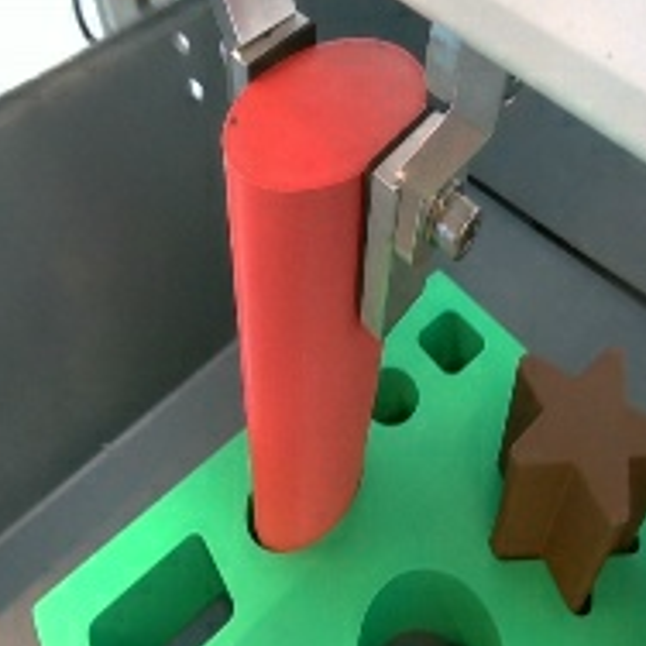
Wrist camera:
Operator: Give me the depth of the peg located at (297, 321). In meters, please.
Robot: about 0.131 m
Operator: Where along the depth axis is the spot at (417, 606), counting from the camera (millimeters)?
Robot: about 227 mm
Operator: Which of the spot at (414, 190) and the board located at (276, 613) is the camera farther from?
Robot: the board located at (276, 613)
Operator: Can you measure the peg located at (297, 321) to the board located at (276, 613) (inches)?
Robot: about 4.4 in
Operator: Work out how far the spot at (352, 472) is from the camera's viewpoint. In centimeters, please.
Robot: about 19.6 cm
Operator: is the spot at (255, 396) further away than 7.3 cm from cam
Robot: yes
